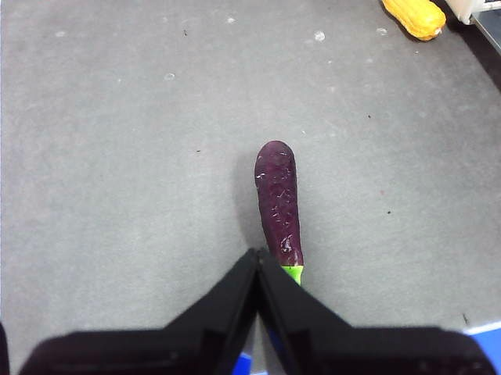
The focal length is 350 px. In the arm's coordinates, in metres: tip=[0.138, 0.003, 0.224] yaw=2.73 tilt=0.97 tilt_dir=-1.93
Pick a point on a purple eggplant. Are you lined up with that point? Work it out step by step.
Purple eggplant: at (279, 199)
Going straight down, the gripper lands at: (279, 369)
Offset right in the picture ≈ 0.006 m
Offset up in the picture ≈ 0.138 m
Picture right, in the arm's axes = (cos(yaw), sin(yaw)) = (cos(2.73), sin(2.73)) = (-0.916, 0.400)
Picture up, in the arm's axes = (-sin(yaw), cos(yaw)) = (-0.400, -0.916)
Move = offset right * picture right + offset up * picture up = 0.006 * (-0.916, 0.400) + 0.138 * (-0.400, -0.916) = (-0.061, -0.124) m
Target = tip + move = (0.138, 0.003) + (-0.061, -0.124) = (0.077, -0.121) m
Distance to move = sqrt((-0.061)^2 + (-0.124)^2) = 0.138 m
Lined up (within 0.02 m)? 0.138 >= 0.02, so no
